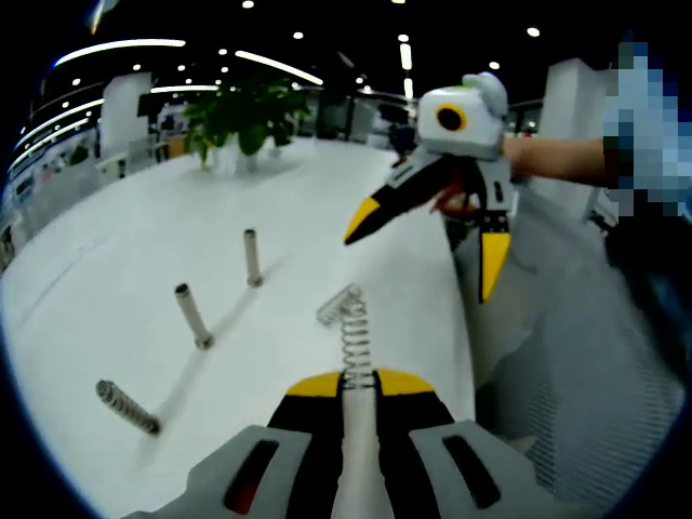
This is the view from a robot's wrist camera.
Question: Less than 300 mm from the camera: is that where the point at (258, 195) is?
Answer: No.

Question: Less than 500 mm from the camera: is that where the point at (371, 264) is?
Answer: Yes.

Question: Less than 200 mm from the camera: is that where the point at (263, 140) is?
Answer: No.

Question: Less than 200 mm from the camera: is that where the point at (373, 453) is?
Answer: Yes.

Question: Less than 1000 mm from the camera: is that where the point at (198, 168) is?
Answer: Yes.

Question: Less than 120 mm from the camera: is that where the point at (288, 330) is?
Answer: No.

